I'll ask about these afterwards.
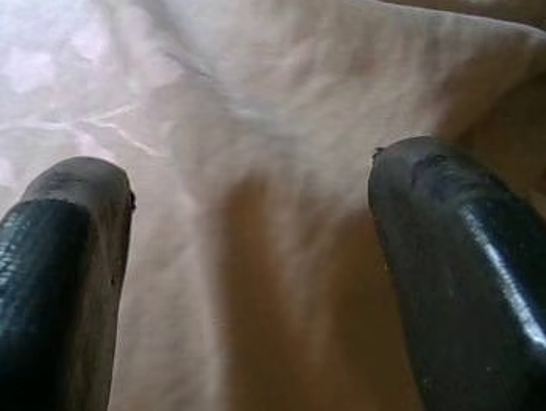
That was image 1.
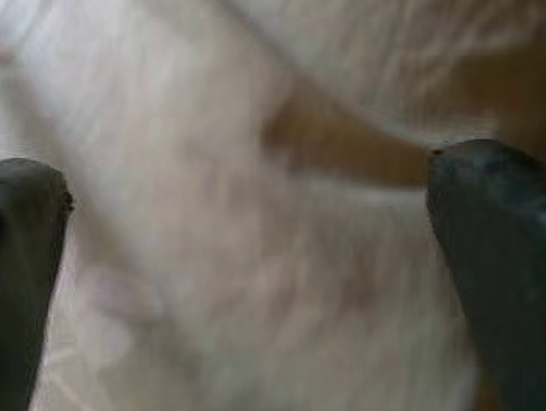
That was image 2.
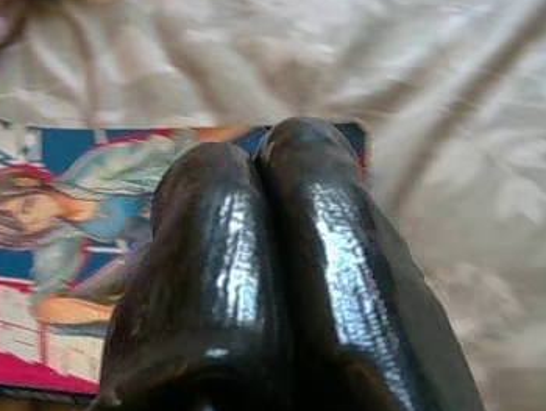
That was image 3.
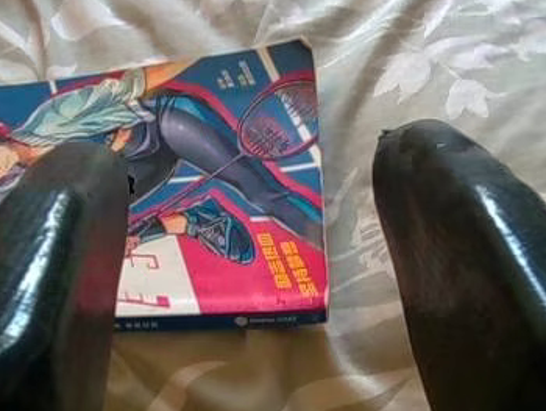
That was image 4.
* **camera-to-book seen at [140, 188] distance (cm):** 29.5
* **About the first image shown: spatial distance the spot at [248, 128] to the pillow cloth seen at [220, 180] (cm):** 1.8
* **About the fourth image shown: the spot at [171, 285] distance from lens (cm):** 26.2
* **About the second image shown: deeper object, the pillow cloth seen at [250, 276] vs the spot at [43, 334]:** pillow cloth seen at [250, 276]
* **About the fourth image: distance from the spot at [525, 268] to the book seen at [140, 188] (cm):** 24.9
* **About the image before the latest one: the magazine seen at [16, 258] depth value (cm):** 29.5
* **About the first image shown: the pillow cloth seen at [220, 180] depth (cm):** 16.7
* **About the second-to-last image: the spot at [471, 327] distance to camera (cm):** 27.8
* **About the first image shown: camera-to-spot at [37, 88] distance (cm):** 22.7
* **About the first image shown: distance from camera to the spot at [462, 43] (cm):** 18.9
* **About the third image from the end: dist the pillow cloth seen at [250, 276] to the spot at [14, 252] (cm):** 7.5
